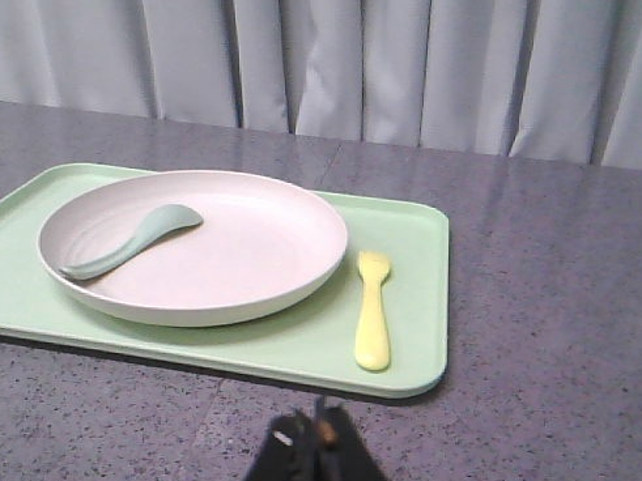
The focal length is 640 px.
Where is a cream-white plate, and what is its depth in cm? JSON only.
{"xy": [270, 242], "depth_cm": 53.1}
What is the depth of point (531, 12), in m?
0.674
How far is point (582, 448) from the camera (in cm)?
34.7
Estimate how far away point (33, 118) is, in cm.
79.3
